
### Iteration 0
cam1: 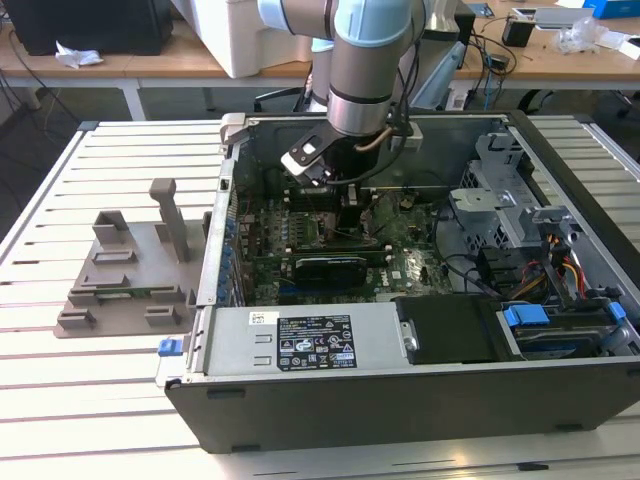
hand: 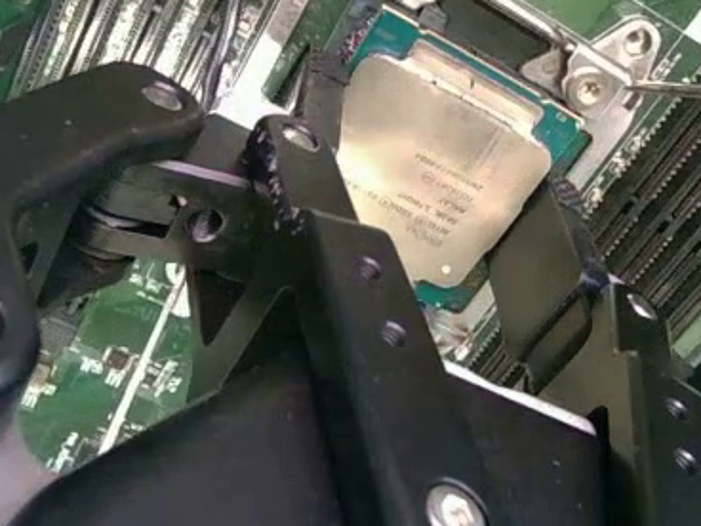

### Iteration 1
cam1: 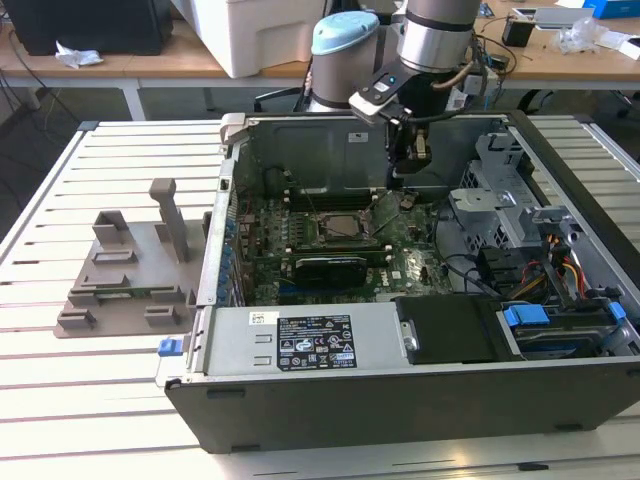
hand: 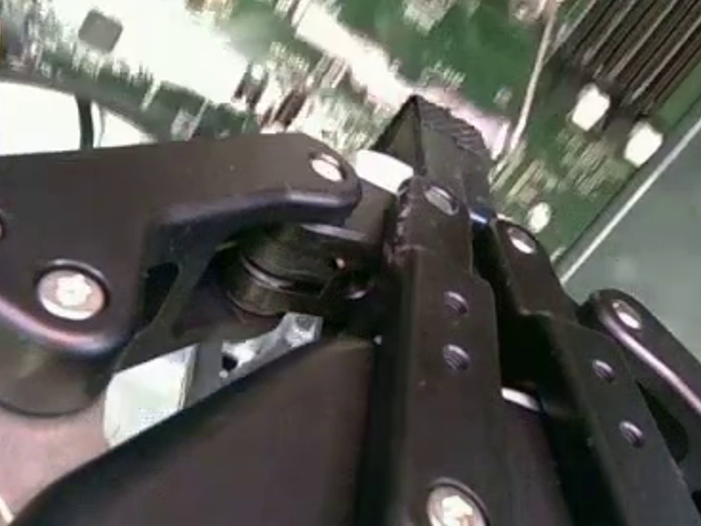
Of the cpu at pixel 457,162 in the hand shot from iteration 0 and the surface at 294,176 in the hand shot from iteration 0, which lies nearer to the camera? the surface at 294,176 in the hand shot from iteration 0
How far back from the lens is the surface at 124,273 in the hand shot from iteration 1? 8 centimetres
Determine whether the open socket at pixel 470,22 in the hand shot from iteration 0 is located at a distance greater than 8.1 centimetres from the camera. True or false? true
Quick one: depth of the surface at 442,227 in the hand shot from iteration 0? 16 centimetres
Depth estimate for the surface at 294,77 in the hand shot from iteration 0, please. 15 centimetres
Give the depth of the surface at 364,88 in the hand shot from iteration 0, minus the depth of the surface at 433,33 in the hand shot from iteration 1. -8 centimetres
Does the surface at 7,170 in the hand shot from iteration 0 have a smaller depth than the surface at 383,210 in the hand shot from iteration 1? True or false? true
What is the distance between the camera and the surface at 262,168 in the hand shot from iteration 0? 11 centimetres
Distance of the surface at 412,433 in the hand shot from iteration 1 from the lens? 7 centimetres
